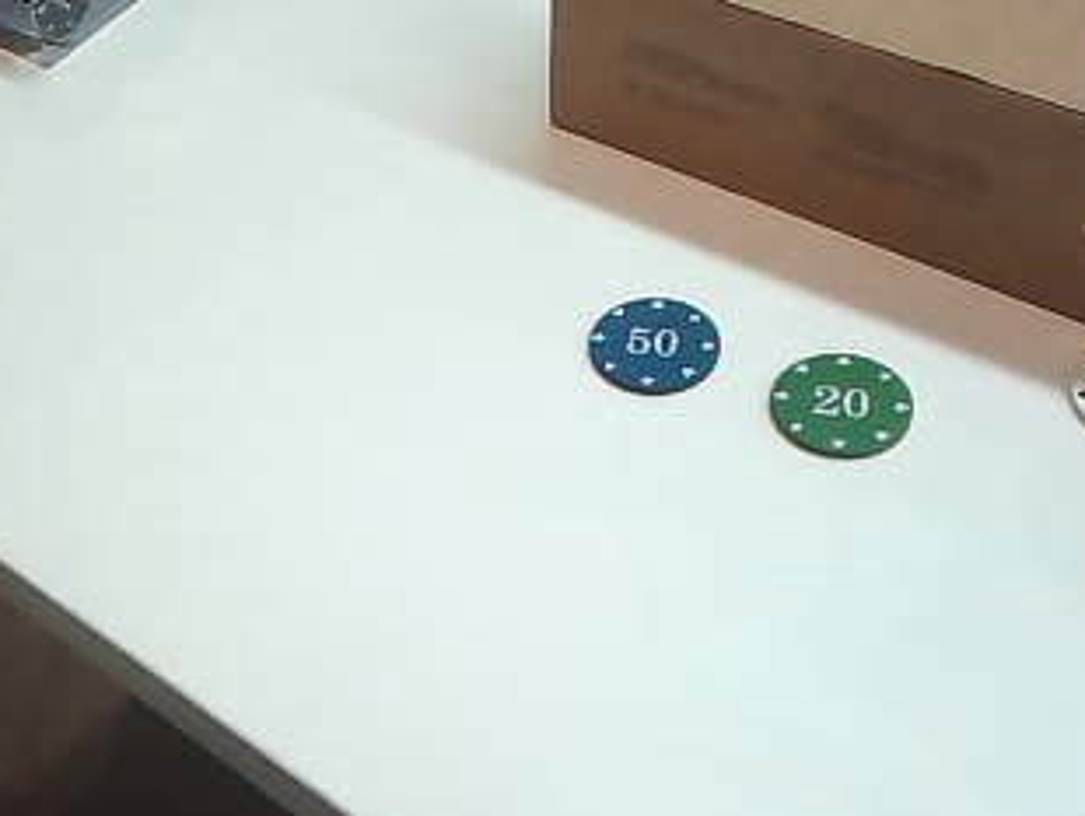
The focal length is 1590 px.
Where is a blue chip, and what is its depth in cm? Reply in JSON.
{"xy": [656, 344], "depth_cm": 47.6}
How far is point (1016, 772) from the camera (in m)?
0.38
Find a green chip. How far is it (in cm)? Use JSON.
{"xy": [834, 404], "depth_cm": 45.2}
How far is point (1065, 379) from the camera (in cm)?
44.9
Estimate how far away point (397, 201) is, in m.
0.53
